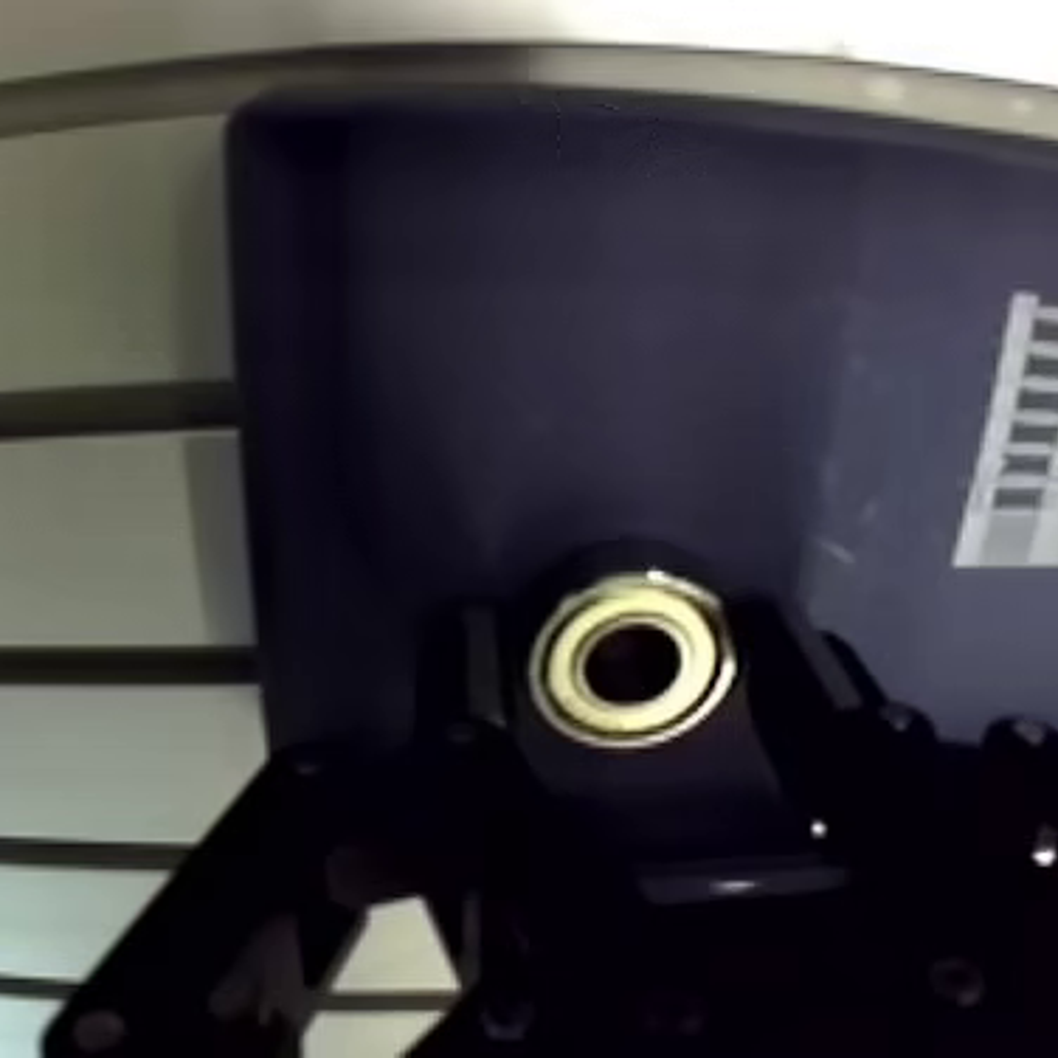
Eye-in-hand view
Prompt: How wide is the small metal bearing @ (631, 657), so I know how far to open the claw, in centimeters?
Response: ~3.4 centimeters

